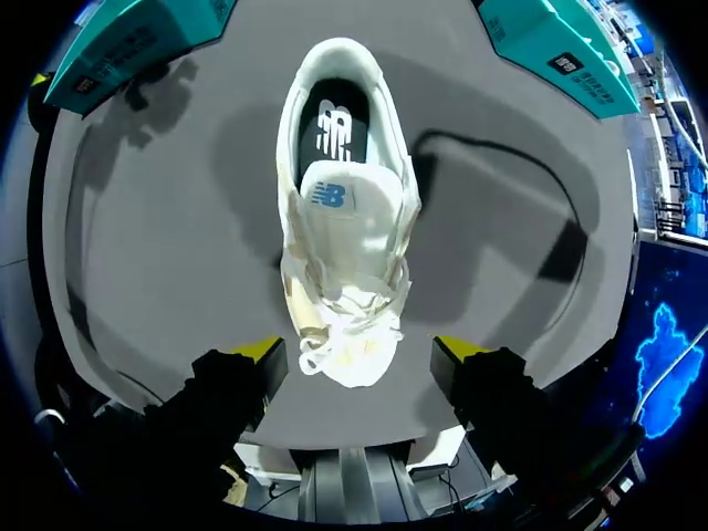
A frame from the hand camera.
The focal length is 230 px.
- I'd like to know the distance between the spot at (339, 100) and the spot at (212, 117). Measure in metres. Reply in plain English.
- The segment joining the spot at (339, 100) and the spot at (212, 117) has a length of 0.15 metres.
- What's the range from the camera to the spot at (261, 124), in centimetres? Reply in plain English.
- Seen from the camera, the spot at (261, 124) lies at a depth of 20 centimetres.
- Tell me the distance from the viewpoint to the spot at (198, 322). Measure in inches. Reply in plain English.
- The camera sees the spot at (198, 322) at a depth of 9 inches.
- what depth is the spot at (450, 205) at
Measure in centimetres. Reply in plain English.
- From the viewpoint of this photo, the spot at (450, 205) is 24 centimetres away.
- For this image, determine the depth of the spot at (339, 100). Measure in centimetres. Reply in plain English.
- From the lens, the spot at (339, 100) is about 16 centimetres away.
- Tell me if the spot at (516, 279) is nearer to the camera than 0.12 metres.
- No
